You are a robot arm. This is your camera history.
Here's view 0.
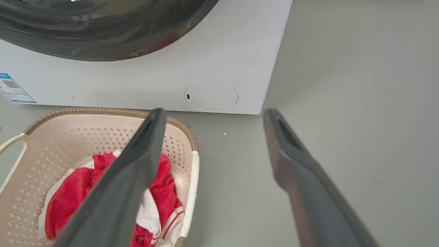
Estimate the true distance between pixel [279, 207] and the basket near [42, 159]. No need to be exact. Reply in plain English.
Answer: Roughly 45 centimetres in a straight line.
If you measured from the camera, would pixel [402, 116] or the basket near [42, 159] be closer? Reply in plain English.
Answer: The nearer one is the basket near [42, 159].
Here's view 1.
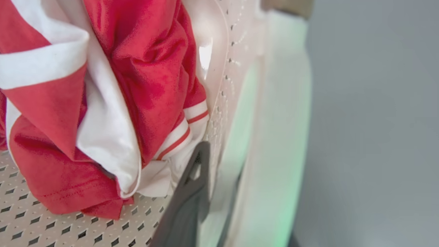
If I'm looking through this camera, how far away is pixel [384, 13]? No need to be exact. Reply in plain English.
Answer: 27 centimetres.
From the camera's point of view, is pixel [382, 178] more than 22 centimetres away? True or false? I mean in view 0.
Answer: true
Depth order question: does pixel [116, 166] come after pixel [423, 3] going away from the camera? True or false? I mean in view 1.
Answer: false
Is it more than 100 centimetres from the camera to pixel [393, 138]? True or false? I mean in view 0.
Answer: false
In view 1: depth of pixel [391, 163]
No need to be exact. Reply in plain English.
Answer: About 31 centimetres from the camera.
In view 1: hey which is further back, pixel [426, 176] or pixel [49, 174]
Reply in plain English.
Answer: It would be pixel [426, 176].
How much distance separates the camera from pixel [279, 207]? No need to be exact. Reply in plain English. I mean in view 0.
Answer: Around 49 centimetres.
